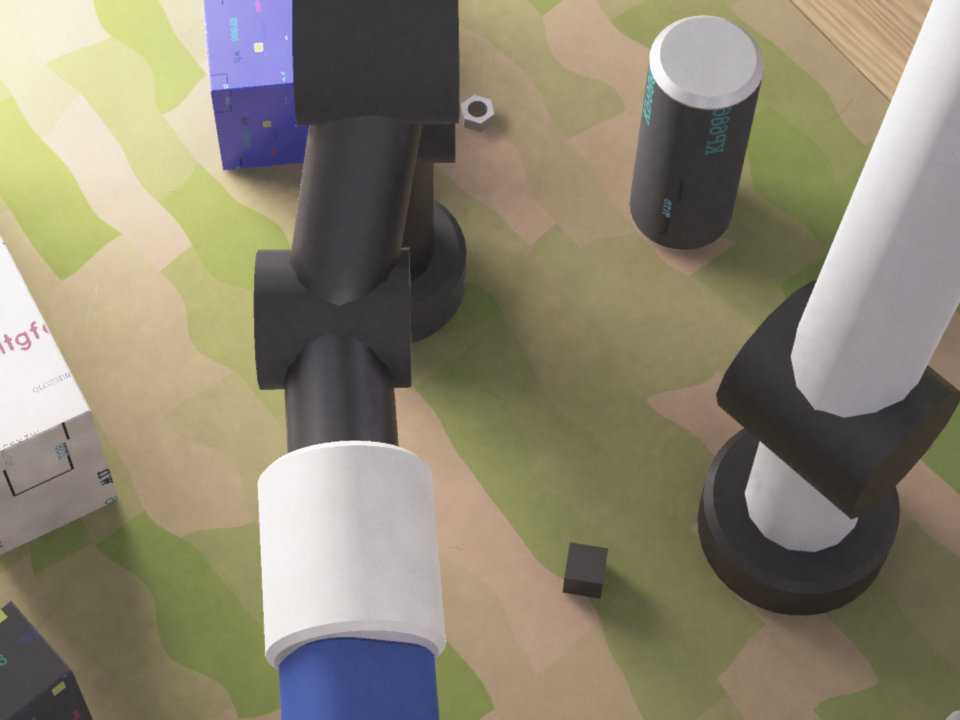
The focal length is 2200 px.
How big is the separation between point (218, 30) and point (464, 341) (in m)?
0.198

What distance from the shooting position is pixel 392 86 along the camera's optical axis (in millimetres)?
831

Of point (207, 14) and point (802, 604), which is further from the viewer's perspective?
point (207, 14)

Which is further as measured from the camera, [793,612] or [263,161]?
[263,161]

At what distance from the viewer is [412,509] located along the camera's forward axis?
0.849 m

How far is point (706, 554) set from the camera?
40.80 inches

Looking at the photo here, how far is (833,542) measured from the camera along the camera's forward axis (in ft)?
3.299

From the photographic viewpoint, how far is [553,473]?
106.3 centimetres

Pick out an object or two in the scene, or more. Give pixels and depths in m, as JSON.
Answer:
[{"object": "nut", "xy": [477, 105], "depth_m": 1.159}, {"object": "block", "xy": [585, 570], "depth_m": 1.019}]

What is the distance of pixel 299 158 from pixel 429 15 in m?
0.323

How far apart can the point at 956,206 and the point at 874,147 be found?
43 mm

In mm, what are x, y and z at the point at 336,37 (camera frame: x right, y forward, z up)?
(-54, 825, 121)

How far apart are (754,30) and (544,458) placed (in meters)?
0.283

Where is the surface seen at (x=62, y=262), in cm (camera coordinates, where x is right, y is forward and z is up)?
(-21.2, 111.5, 4.9)

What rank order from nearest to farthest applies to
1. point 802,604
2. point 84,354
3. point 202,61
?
point 802,604 → point 84,354 → point 202,61

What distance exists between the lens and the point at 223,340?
1.095m

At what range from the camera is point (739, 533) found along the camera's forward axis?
101.1 cm

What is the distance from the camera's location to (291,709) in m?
0.823
